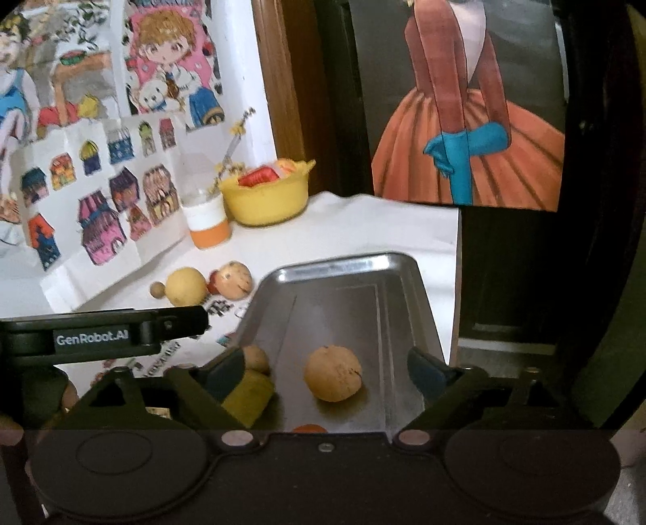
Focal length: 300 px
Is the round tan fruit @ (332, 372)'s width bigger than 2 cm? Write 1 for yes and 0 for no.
1
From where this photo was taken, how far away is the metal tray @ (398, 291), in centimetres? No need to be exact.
Around 35 cm.
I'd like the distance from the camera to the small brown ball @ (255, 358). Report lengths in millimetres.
It's roughly 268 mm from the lens.
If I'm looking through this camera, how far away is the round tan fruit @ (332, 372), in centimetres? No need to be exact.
About 22 cm from the camera.
